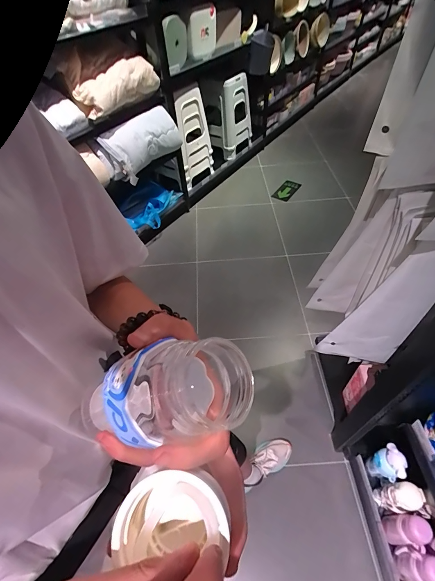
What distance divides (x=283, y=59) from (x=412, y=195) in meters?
2.296

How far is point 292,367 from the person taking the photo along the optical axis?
4.627 feet

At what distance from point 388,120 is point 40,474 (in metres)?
0.820

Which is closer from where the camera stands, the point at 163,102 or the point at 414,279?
the point at 414,279

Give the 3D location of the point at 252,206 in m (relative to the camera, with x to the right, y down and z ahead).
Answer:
(0.281, -0.665, 2.337)

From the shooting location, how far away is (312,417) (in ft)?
4.201

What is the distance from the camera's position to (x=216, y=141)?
2349 millimetres

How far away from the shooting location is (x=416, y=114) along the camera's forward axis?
0.539m

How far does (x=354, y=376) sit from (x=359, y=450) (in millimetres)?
276

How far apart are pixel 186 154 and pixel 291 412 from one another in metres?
1.722

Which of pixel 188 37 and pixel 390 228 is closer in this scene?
pixel 390 228

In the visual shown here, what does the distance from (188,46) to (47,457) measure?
2.051 meters

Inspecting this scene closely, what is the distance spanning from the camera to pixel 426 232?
44.7 cm

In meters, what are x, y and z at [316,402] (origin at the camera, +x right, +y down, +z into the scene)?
(0.445, 0.499, 1.317)

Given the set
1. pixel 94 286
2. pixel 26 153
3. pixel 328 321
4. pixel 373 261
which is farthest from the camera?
pixel 328 321

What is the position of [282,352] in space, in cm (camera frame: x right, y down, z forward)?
(37.9, 36.2, 171.7)

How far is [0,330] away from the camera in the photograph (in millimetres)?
196

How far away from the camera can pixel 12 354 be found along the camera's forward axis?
0.205 metres

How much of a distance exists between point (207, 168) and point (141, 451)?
91.85 inches

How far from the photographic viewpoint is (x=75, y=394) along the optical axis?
10.15 inches

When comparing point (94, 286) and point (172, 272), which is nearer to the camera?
point (94, 286)

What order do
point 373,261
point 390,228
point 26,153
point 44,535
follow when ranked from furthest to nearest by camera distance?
point 373,261 > point 390,228 > point 44,535 > point 26,153

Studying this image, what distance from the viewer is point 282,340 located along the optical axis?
1726mm
